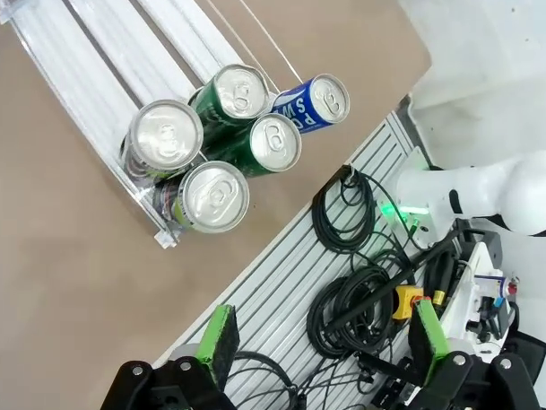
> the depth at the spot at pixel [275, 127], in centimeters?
about 27.9 centimeters
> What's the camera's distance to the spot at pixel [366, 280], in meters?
about 0.681 meters
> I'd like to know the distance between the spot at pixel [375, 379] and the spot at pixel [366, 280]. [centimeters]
about 28.2 centimeters
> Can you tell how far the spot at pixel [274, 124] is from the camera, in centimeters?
about 27.8 centimeters
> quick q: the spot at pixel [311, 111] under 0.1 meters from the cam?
no
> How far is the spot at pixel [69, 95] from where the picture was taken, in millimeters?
about 303 millimeters
